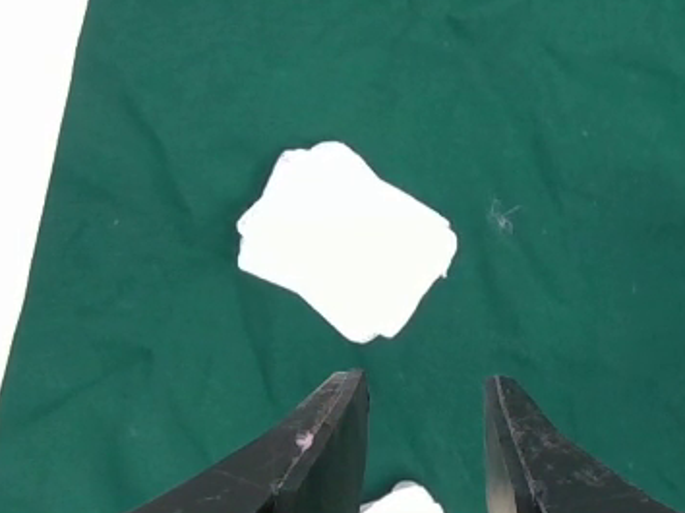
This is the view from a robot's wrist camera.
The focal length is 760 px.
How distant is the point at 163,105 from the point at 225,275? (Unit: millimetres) 61 mm
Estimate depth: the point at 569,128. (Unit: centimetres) 28.4 cm
